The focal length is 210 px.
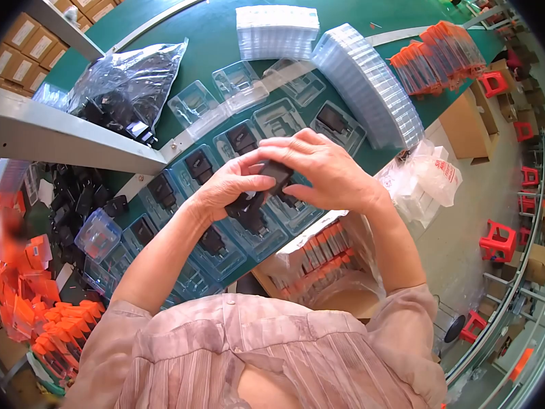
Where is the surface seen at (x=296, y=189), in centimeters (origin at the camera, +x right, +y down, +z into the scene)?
(3.1, -1.9, 27.4)

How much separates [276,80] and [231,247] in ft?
1.252

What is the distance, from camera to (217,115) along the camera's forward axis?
1.370 feet

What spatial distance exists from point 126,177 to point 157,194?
0.157m

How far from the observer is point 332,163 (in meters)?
0.229

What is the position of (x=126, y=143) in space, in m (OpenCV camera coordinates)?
(-0.222, -0.096, 0.253)

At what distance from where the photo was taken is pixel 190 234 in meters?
0.283

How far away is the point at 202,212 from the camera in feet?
0.926

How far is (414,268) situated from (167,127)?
54.0cm

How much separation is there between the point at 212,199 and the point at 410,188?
134.0cm

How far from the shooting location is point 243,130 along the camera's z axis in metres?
0.397

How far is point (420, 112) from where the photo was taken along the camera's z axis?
0.574 m

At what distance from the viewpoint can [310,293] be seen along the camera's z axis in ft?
2.890

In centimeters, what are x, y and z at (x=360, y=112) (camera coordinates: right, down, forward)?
(20.6, -21.9, 42.7)

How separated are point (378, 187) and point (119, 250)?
1.791 ft

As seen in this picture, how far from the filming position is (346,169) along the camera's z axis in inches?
9.03

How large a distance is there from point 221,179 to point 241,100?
0.242m

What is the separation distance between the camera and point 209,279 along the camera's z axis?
0.429m
